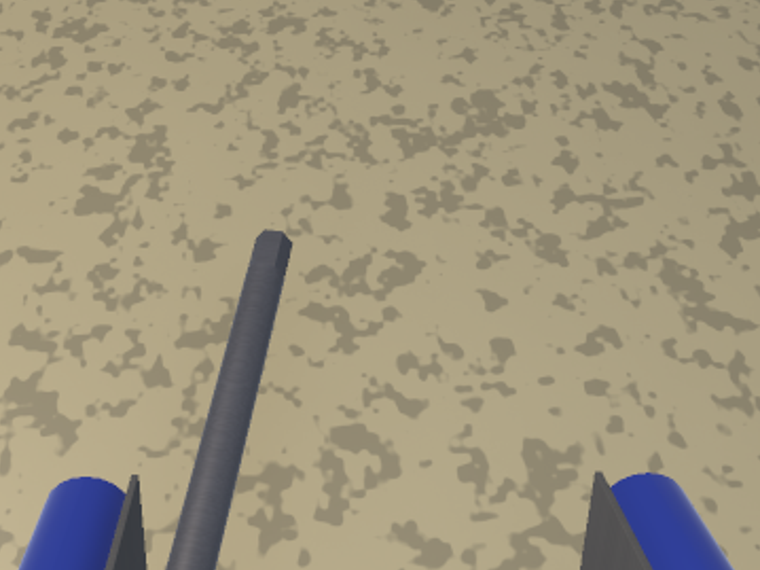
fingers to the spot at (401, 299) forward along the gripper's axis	0.073 meters
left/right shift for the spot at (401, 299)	right by 0.013 meters
